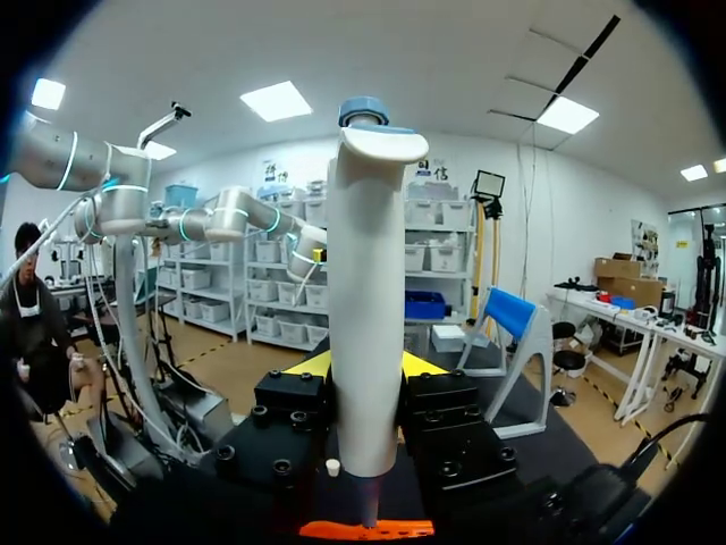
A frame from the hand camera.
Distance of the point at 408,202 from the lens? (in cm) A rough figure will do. 215
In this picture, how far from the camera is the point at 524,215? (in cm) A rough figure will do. 238
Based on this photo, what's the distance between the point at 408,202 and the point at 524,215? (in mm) 1517
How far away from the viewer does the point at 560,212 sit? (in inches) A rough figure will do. 90
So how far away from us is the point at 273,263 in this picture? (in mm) 2357
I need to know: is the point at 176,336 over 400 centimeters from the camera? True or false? false
